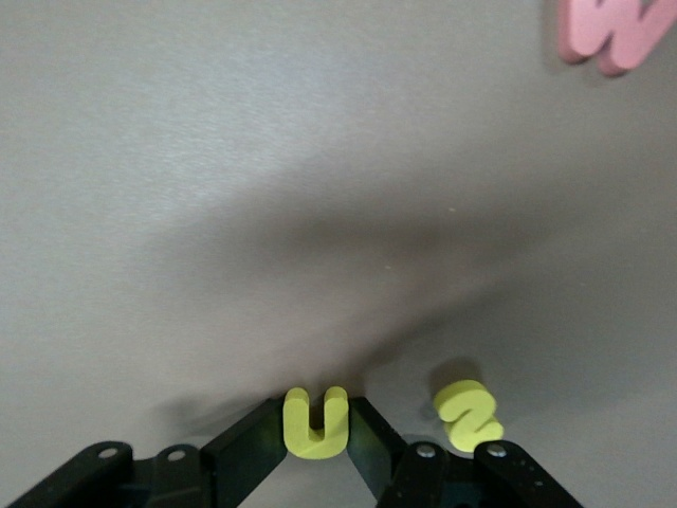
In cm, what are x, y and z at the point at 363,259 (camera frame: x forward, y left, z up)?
(13.9, -0.7, 0.0)

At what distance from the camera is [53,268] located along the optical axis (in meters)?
0.134

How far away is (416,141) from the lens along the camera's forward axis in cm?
13.2

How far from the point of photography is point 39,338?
0.454 ft

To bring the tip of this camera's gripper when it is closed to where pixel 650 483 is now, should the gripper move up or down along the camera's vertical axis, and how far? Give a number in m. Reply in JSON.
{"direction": "down", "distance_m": 0.026}

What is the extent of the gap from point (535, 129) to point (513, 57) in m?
0.024

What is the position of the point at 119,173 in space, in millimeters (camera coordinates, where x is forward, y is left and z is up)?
(130, 71, 27)

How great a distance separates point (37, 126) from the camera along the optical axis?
0.126 metres

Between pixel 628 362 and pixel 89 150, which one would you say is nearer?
pixel 89 150

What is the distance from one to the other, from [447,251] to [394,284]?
2.1 centimetres

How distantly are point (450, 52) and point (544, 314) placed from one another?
0.094 meters

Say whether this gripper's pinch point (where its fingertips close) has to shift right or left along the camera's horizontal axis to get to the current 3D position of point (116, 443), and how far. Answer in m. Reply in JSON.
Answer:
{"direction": "left", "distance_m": 0.048}

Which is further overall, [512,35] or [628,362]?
[628,362]

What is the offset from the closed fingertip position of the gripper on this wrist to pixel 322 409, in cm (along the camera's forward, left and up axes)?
(-1.6, -0.3, 0.8)

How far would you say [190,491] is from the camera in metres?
0.089

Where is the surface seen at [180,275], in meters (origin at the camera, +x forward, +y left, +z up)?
(0.137, 0.054, -0.006)

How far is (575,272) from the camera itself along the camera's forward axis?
0.468 feet

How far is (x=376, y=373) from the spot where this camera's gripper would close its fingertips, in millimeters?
36

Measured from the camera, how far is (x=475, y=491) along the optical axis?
3.81 inches

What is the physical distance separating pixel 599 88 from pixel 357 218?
8.9 cm

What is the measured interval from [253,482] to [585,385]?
0.401ft

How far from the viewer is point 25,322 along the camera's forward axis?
13.7 centimetres

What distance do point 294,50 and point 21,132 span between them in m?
0.089

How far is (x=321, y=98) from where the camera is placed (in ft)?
0.422
